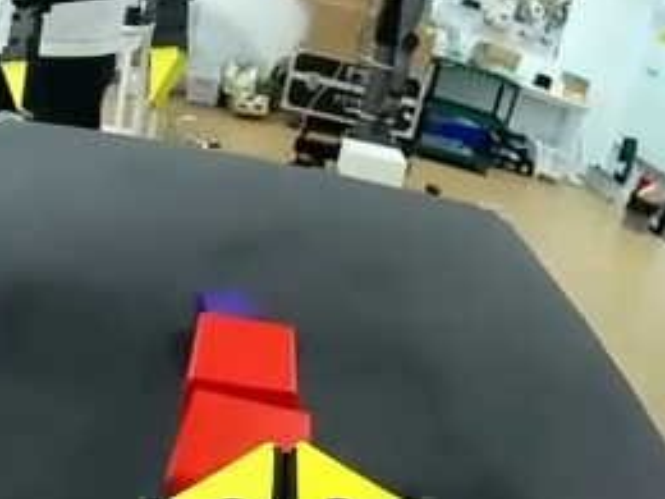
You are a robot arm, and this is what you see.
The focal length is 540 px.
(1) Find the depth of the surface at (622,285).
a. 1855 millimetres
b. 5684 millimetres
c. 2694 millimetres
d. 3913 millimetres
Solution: c.
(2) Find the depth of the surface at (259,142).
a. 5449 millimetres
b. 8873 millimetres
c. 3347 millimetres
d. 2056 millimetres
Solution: c.
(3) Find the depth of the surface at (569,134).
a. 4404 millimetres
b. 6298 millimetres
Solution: a.
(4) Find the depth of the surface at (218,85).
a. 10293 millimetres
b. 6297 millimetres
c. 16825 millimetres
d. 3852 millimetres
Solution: d.
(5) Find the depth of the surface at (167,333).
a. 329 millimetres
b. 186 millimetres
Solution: a.
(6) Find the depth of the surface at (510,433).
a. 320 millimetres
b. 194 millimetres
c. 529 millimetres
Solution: a.
